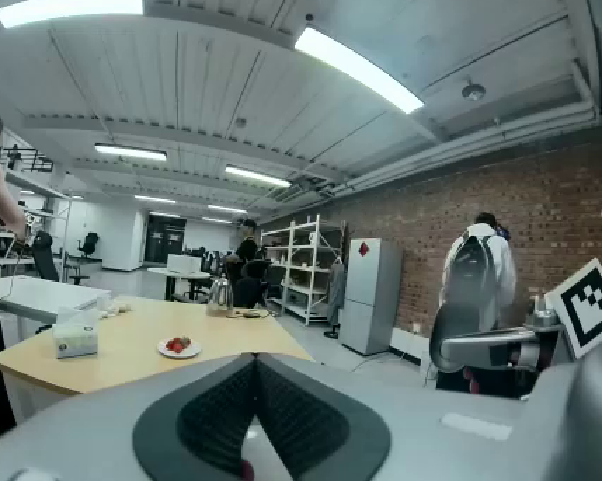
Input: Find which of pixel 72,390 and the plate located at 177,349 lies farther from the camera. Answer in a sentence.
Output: The plate located at 177,349 is further.
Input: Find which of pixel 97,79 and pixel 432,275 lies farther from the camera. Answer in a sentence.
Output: Pixel 432,275 is further.
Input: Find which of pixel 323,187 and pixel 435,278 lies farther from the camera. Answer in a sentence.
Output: Pixel 323,187 is further.
